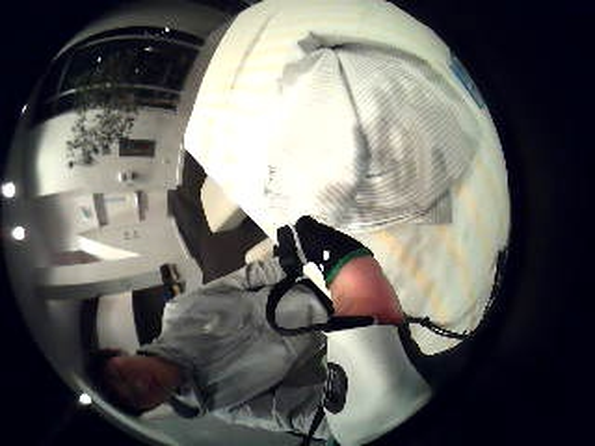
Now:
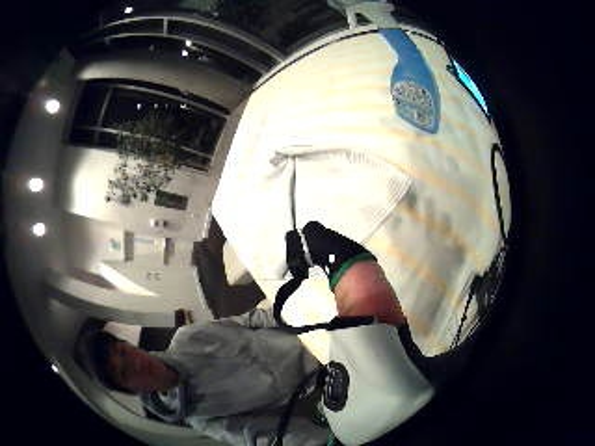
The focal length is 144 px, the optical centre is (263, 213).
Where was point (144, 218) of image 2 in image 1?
[110, 174]
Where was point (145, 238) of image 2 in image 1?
[116, 197]
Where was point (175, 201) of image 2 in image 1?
[142, 148]
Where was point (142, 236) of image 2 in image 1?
[112, 195]
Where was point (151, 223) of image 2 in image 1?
[119, 178]
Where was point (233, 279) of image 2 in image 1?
[215, 226]
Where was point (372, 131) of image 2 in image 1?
out of view
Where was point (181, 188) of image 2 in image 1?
[147, 132]
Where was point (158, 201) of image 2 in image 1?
[123, 151]
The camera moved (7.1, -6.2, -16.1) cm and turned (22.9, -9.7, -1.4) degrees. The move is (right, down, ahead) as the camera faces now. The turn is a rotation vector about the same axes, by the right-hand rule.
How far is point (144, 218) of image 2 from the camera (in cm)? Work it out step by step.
In image 1: (110, 174)
Lens distortion: too large to triangulate
Depth by eye ≈ 280.2 cm
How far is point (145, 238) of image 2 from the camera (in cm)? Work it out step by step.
In image 1: (116, 197)
Lens distortion: too large to triangulate
Depth by eye ≈ 289.2 cm
